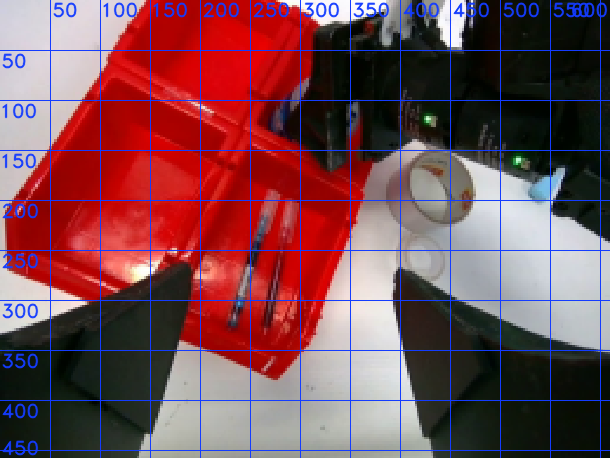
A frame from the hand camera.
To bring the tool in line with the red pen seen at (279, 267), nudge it left.
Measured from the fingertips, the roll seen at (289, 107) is 22 centimetres away.
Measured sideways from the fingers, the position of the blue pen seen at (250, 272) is 5 centimetres to the left.
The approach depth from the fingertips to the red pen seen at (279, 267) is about 13 centimetres.
